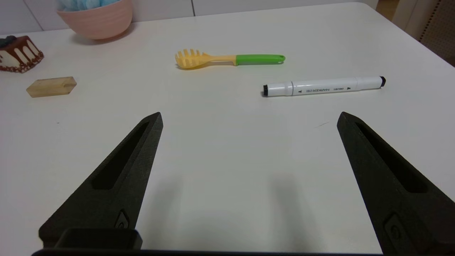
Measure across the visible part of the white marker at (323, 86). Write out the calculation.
Physical span ≈ 15.4 cm
Endpoints: (263, 90), (385, 82)
Apparent span = √((385 − 263)² + (90 − 82)²) = 122 px
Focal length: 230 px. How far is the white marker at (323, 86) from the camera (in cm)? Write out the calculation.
Depth = focal length × physical span / apparent span = 230 × 15.4 / 122 = 29.0 cm
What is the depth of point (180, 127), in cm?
27.8
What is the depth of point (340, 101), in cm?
28.6
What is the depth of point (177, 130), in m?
0.276
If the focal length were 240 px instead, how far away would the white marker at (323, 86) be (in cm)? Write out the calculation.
Depth = focal length × physical span / apparent span = 240 × 15.4 / 122 = 30.3 cm
